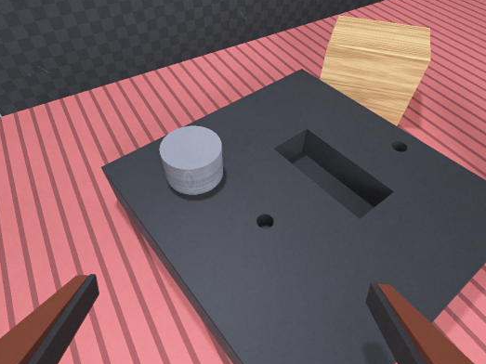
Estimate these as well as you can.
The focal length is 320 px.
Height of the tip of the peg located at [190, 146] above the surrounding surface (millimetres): 21
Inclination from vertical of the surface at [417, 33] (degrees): 90
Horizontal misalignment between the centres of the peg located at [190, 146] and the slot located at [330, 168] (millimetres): 81
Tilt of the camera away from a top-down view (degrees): 40
